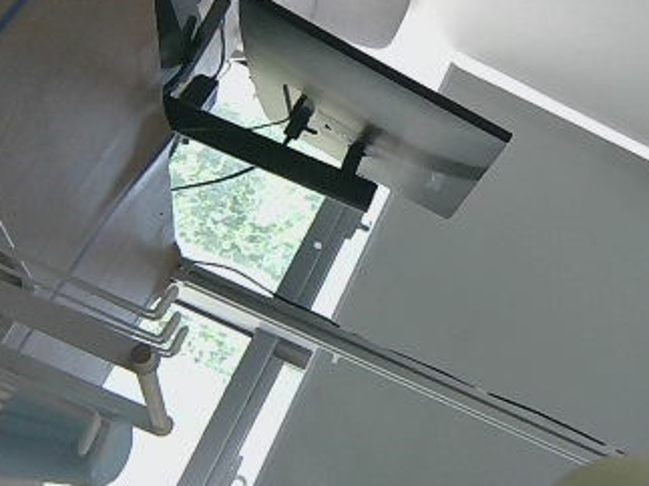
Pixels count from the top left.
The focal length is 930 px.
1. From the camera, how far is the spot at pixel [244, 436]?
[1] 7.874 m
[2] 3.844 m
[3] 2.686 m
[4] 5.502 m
[3]
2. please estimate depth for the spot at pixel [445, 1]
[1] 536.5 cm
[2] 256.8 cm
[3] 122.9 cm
[2]
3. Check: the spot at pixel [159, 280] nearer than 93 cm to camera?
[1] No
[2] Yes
[1]
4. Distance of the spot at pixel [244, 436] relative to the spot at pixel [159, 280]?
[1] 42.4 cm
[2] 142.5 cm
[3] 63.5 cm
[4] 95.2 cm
[2]
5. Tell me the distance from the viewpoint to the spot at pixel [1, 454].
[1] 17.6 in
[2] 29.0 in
[2]
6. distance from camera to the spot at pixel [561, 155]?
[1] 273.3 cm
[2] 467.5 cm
[1]
